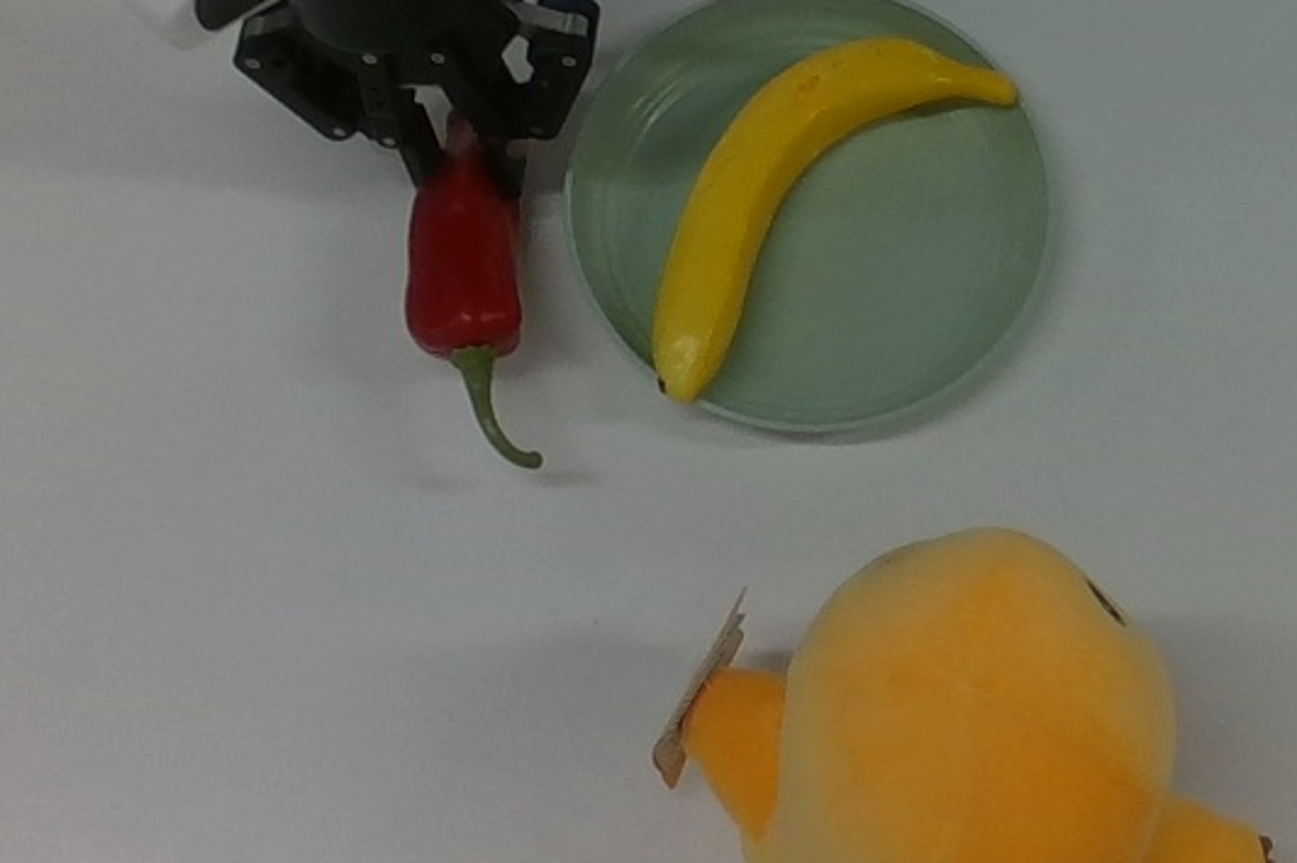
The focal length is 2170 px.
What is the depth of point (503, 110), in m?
0.829
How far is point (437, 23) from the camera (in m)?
0.747
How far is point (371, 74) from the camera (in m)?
0.791
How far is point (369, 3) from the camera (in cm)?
72.9
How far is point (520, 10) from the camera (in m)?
0.786
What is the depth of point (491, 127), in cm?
82.5
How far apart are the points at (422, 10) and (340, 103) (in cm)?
11.1
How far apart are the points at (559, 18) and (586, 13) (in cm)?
1.0
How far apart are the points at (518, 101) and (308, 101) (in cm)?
7.8
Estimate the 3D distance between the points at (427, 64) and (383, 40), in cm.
4.1
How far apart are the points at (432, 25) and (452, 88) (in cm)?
5.8
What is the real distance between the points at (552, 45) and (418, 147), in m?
0.089
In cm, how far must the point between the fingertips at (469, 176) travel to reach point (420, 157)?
2.8
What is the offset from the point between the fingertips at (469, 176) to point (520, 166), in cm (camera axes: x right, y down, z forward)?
2.3, -0.4, -1.9
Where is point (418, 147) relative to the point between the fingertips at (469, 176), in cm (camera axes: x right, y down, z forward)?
-1.6, -1.2, -2.6
